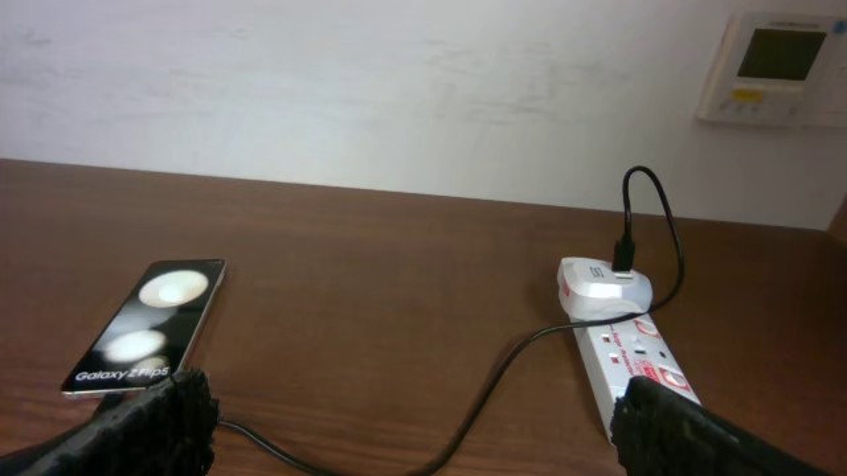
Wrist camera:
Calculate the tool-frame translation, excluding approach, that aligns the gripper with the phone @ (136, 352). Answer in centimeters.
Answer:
left 21.1 / down 13.9
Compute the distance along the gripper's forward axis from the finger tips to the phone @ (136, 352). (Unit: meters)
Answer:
0.179
